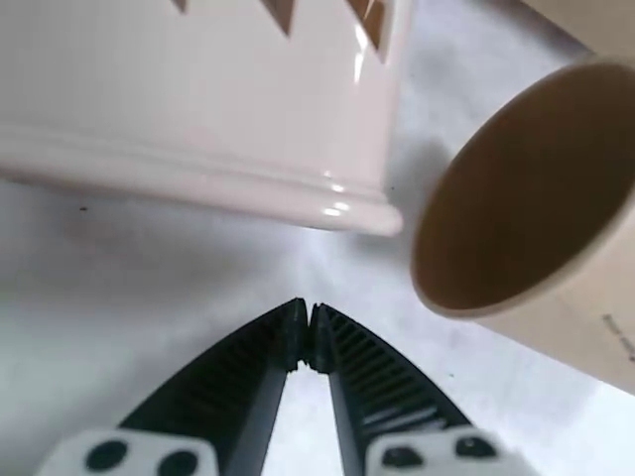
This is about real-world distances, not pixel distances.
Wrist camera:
| point (335, 360) → point (218, 255) length | 2.5 in. |
| deeper of point (425, 85) and point (202, 266) | Point (425, 85). |
| point (589, 70) compared to point (211, 384), nearer | Point (211, 384). |
| depth to point (454, 432) | 3.1 in. |
| estimated depth of point (335, 360) | 4.1 in. |
| Euclidean point (211, 384)–point (589, 70) | 5.1 in. |
| Distance (point (202, 266), point (454, 432)) | 3.8 in. |
